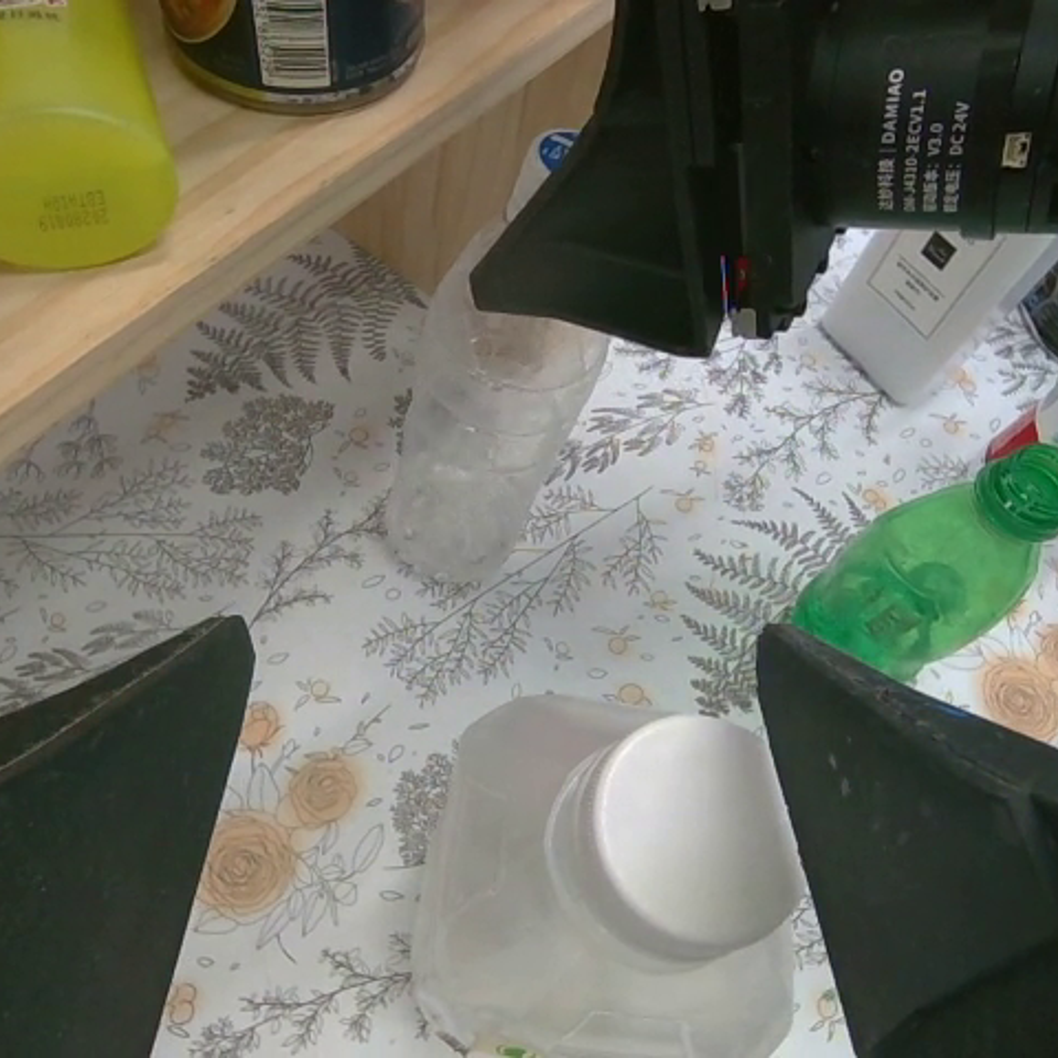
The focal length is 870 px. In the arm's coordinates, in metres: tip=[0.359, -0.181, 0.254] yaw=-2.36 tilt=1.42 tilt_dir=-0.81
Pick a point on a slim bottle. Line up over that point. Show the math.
Slim bottle: pixel (54, 175)
Spot straight below the gripper: (468, 745)
Gap right in the picture ≈ -0.097 m
Gap up in the picture ≈ 0.095 m
Picture right, in the arm's axes = (cos(yaw), sin(yaw)) = (cos(-2.36), sin(-2.36)) = (-0.710, -0.704)
Picture up, in the arm's axes = (-sin(yaw), cos(yaw)) = (0.704, -0.710)
Move = gap right × picture right + gap up × picture up = -0.097 × (-0.710, -0.704) + 0.095 × (0.704, -0.710) = (0.136, 0.001) m
Target = tip + move = (0.359, -0.181) + (0.136, 0.001) = (0.495, -0.180) m
Length of the move = √(0.136² + 0.001²) = 0.136 m
Already lined up (within 0.02 m)? 0.136 ≥ 0.02, so no
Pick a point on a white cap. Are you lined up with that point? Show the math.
White cap: pixel (671, 836)
Spot straight below the gripper: (468, 745)
Gap right in the picture ≈ 0.030 m
Gap up in the picture ≈ -0.030 m
Picture right, in the arm's axes = (cos(yaw), sin(yaw)) = (cos(-2.36), sin(-2.36)) = (-0.710, -0.704)
Picture up, in the arm's axes = (-sin(yaw), cos(yaw)) = (0.704, -0.710)
Move = gap right × picture right + gap up × picture up = 0.030 × (-0.710, -0.704) + (-0.030) × (0.704, -0.710) = (-0.042, 0.000) m
Target = tip + move = (0.359, -0.181) + (-0.042, 0.000) = (0.317, -0.181) m
Length of the move = √((-0.042)² + 0.000²) = 0.042 m
Lined up (within 0.02 m)? 0.042 ≥ 0.02, so no
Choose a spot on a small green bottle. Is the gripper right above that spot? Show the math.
Small green bottle: pixel (940, 567)
Spot straight below the gripper: (468, 745)
Gap right in the picture ≈ 0.173 m
Gap up in the picture ≈ 0.090 m
Picture right, in the arm's axes = (cos(yaw), sin(yaw)) = (cos(-2.36), sin(-2.36)) = (-0.710, -0.704)
Picture up, in the arm's axes = (-sin(yaw), cos(yaw)) = (0.704, -0.710)
Move = gap right × picture right + gap up × picture up = 0.173 × (-0.710, -0.704) + 0.090 × (0.704, -0.710) = (-0.059, -0.186) m
Target = tip + move = (0.359, -0.181) + (-0.059, -0.186) = (0.300, -0.367) m
Length of the move = √((-0.059)² + (-0.186)²) = 0.195 m
Lined up (within 0.02 m)? 0.195 ≥ 0.02, so no
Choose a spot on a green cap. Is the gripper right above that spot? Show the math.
Green cap: pixel (1028, 490)
Spot straight below the gripper: (468, 745)
Gap right in the picture ≈ 0.184 m
Gap up in the picture ≈ 0.100 m
Picture right, in the arm's axes = (cos(yaw), sin(yaw)) = (cos(-2.36), sin(-2.36)) = (-0.710, -0.704)
Picture up, in the arm's axes = (-sin(yaw), cos(yaw)) = (0.704, -0.710)
Move = gap right × picture right + gap up × picture up = 0.184 × (-0.710, -0.704) + 0.100 × (0.704, -0.710) = (-0.060, -0.201) m
Target = tip + move = (0.359, -0.181) + (-0.060, -0.201) = (0.299, -0.382) m
Length of the move = √((-0.060)² + (-0.201)²) = 0.210 m
Lined up (within 0.02 m)? 0.210 ≥ 0.02, so no
